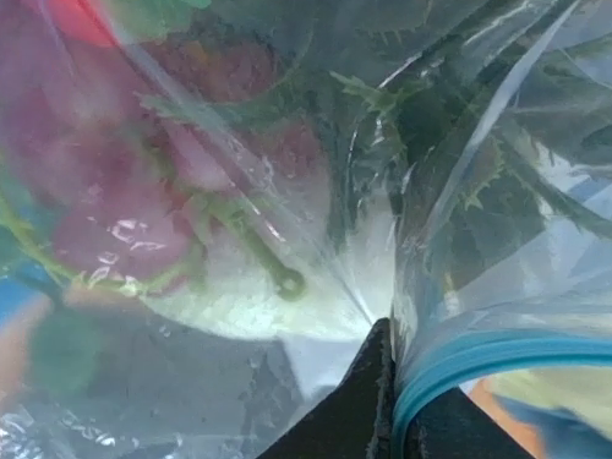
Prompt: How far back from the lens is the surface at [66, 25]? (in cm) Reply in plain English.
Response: Close to 23.0 centimeters.

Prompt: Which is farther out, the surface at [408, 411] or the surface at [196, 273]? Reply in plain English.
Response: The more distant is the surface at [196, 273].

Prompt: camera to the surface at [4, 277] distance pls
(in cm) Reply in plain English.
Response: About 22.9 centimeters from the camera.

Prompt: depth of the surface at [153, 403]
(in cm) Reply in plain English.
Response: 20.9 centimeters, roughly.

